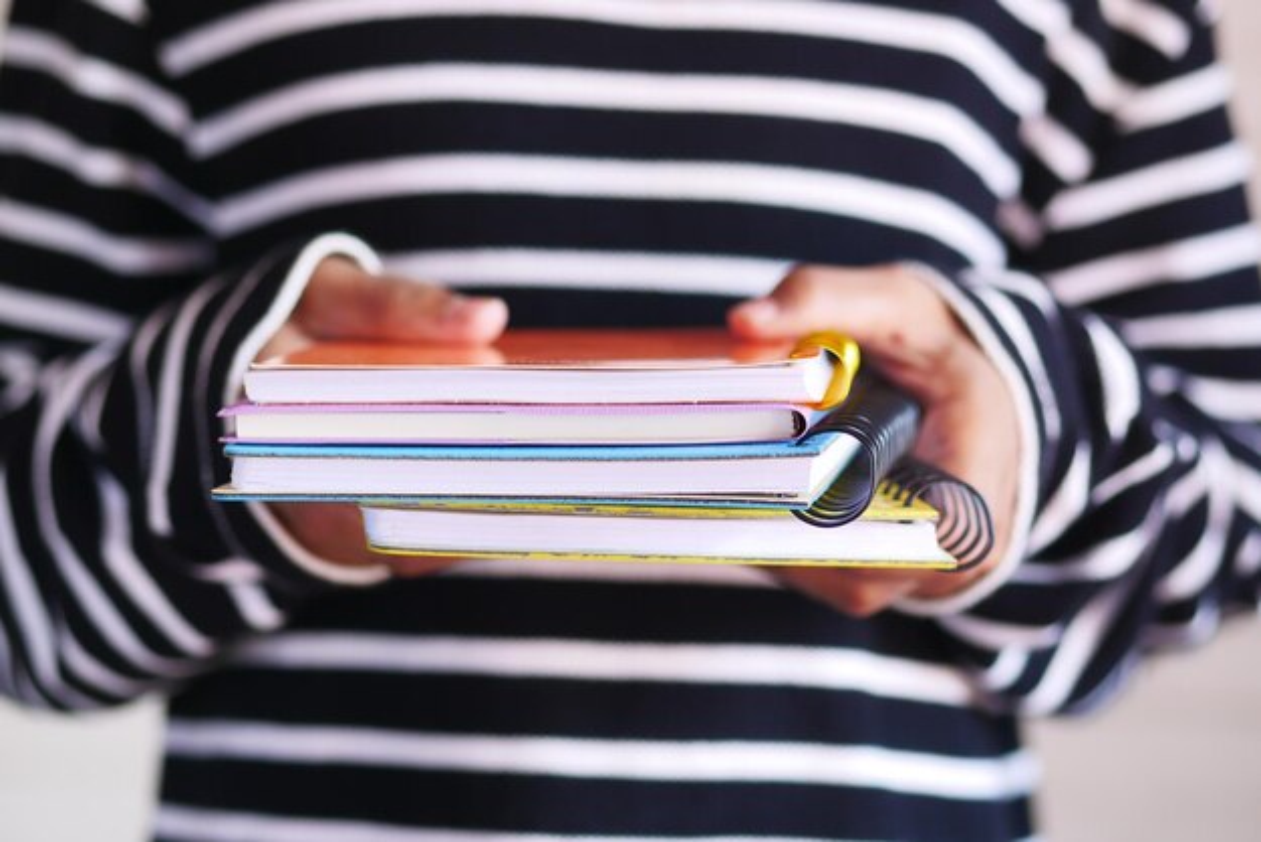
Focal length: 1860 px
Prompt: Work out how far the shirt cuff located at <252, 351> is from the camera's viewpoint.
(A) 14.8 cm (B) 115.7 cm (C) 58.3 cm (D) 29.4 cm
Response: (C)

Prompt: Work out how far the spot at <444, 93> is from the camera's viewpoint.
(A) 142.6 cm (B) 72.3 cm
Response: (B)

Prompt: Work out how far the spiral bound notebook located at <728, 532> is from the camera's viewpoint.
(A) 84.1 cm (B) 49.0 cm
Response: (B)

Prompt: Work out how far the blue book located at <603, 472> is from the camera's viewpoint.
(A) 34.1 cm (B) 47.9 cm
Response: (B)

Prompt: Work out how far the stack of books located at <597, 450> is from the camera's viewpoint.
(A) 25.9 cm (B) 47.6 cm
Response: (B)

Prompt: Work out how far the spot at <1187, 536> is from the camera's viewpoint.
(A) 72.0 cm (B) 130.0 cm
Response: (A)

